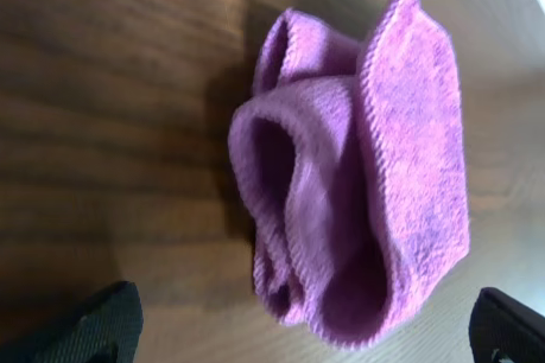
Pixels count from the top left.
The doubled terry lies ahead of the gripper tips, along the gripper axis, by 38 millimeters.
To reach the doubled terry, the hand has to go right.
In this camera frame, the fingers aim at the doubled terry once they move up.
